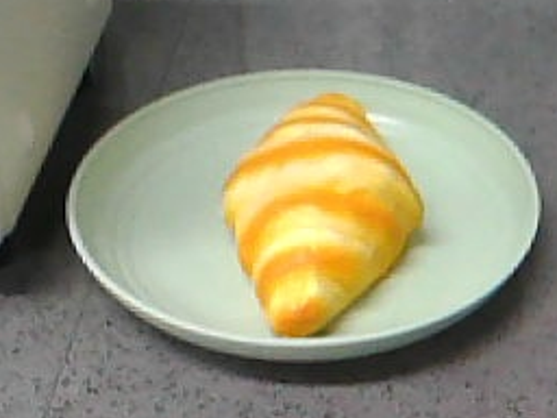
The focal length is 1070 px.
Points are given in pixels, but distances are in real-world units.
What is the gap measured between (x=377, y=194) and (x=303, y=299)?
56 millimetres

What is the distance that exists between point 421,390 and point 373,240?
0.064 m

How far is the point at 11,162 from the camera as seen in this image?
0.432 meters

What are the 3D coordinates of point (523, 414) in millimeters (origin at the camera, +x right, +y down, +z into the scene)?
(90, 76, 385)

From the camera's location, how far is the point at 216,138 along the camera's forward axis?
0.517 meters

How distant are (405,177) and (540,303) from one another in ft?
0.252

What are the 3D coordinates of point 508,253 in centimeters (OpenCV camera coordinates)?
(9.3, 1.8, 43.0)

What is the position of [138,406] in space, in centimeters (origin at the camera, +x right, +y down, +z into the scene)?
(-5.1, 7.2, 39.8)

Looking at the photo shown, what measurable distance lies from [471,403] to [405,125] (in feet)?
0.552

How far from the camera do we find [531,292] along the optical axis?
0.440 m

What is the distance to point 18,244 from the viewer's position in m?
0.477

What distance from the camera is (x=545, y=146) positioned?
20.72 inches

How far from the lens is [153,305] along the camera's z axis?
42.7 cm

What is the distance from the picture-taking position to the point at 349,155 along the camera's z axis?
0.431 meters

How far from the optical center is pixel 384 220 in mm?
428

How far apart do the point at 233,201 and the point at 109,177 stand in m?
0.067

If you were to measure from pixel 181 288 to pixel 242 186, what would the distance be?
0.158ft

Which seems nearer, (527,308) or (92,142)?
(527,308)

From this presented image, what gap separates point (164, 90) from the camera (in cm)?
57.7
